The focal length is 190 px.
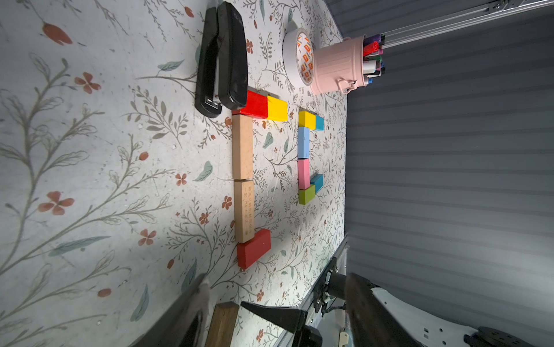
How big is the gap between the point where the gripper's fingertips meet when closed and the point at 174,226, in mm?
132

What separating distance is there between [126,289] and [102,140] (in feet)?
0.358

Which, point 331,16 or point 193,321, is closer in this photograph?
point 193,321

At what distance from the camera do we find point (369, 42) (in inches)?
14.70

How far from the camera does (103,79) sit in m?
0.136

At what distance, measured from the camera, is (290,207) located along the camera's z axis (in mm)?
392

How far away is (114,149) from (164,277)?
0.370ft

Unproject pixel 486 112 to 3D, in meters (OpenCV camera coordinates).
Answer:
(0.659, -0.179, 0.605)

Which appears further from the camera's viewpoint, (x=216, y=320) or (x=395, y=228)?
(x=395, y=228)

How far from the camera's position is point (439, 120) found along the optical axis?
666mm

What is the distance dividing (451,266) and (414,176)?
32.2 cm

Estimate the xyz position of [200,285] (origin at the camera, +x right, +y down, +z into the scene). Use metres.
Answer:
(-0.033, 0.045, 0.084)

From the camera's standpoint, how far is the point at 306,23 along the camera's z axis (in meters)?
0.420

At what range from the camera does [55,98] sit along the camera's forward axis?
11.7 centimetres

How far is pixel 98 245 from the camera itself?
0.451ft

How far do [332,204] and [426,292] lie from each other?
1.670 ft

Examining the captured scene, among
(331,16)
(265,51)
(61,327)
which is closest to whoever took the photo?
(61,327)

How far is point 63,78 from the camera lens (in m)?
0.120

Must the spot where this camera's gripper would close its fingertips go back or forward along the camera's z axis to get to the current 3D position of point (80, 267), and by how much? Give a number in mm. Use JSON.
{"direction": "forward", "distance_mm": 34}

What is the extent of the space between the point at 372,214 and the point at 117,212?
85.2 centimetres

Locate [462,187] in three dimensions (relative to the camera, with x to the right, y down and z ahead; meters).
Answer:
(0.625, 0.044, 0.649)

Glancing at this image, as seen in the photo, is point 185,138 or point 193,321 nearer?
point 193,321

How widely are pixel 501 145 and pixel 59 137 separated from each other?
37.60 inches

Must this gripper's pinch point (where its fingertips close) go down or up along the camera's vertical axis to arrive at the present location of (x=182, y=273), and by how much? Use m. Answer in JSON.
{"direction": "down", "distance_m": 0.043}

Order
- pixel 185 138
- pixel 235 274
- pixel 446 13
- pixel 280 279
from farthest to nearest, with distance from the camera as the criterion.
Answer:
pixel 446 13 → pixel 280 279 → pixel 235 274 → pixel 185 138

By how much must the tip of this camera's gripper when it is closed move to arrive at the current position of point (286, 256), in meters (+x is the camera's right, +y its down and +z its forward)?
(0.020, 0.105, 0.289)

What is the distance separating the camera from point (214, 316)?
228 mm
